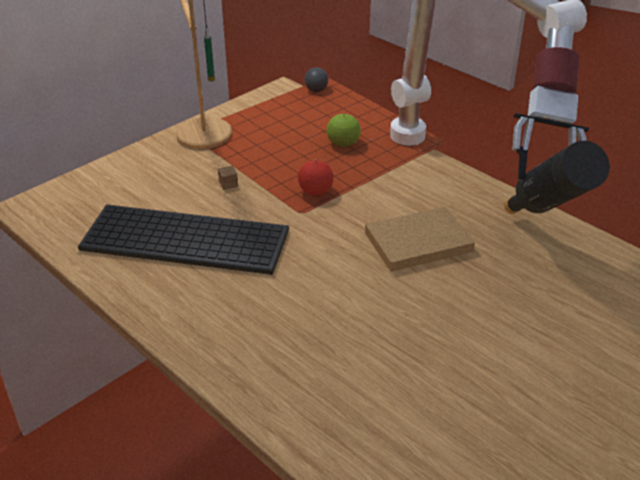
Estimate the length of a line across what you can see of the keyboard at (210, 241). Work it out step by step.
True size ≈ 35.4 cm
Edge pixels: (91, 226), (281, 250)
Size in pixels = √((281 - 91)² + (250 - 226)²) = 192 px
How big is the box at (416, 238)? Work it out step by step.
True size ≈ 16.9 cm
Edge pixels: (375, 248), (462, 228)
Size in pixels = √((462 - 375)² + (248 - 228)²) = 89 px
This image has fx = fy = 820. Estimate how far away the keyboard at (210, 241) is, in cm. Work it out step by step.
Distance from the camera = focal length × true size / size in pixels = 820 × 35.4 / 192 = 151.2 cm
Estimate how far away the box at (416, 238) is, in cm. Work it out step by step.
Distance from the camera = focal length × true size / size in pixels = 820 × 16.9 / 89 = 155.7 cm
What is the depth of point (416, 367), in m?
1.244
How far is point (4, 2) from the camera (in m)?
1.664
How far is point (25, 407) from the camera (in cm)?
220.7
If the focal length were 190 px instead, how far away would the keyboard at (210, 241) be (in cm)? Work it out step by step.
Distance from the camera = focal length × true size / size in pixels = 190 × 35.4 / 192 = 35.0 cm
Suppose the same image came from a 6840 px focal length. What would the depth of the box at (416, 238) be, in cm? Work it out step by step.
Distance from the camera = focal length × true size / size in pixels = 6840 × 16.9 / 89 = 1298.8 cm
